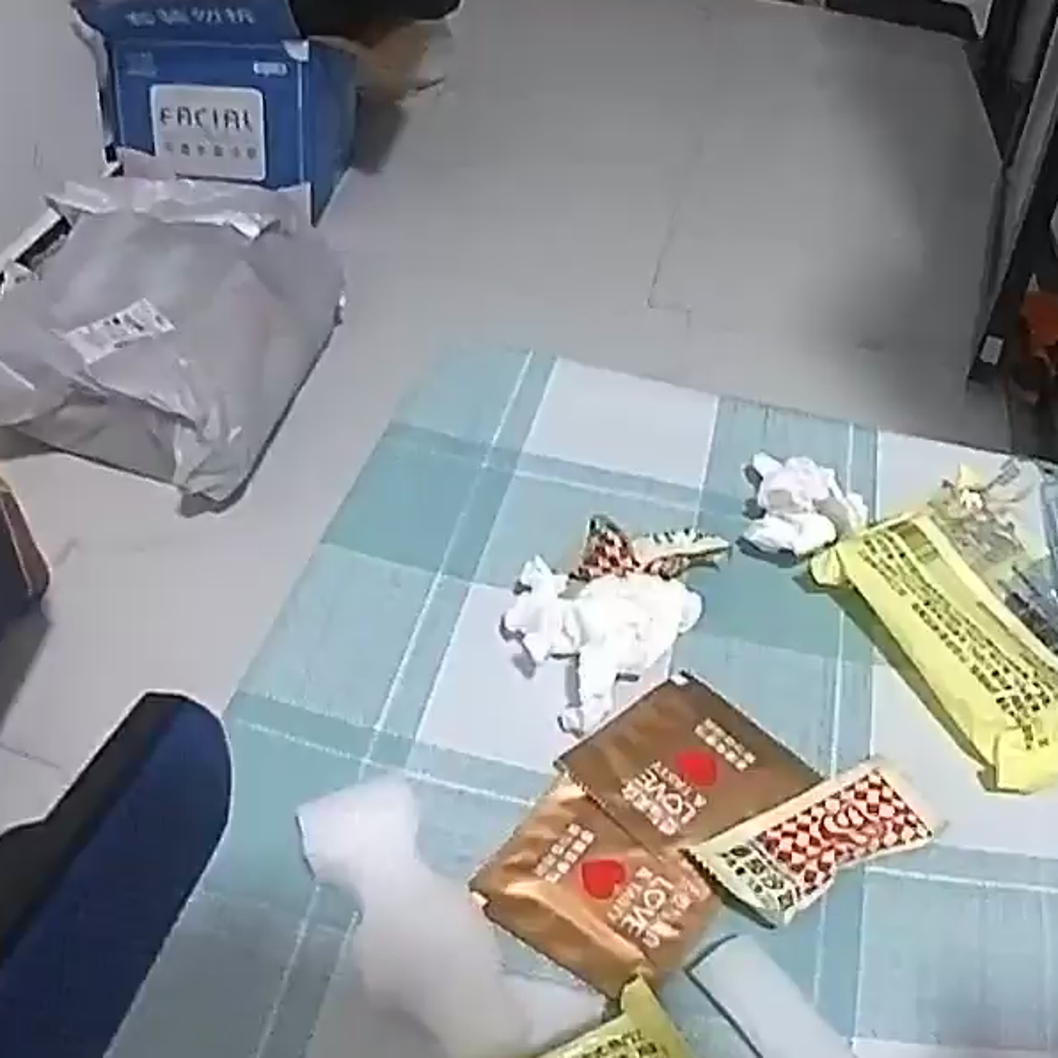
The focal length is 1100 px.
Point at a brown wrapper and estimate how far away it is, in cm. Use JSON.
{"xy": [572, 884], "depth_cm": 28.7}
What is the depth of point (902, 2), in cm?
235.1
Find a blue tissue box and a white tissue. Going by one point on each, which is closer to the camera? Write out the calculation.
Blue tissue box: at (217, 91), depth ≈ 117.5 cm
White tissue: at (808, 508), depth ≈ 39.4 cm
Depths: 39.4 < 117.5
Closer: white tissue
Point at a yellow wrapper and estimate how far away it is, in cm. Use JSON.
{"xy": [1025, 716], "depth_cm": 34.0}
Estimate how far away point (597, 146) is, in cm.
161.6
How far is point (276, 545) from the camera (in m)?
0.906
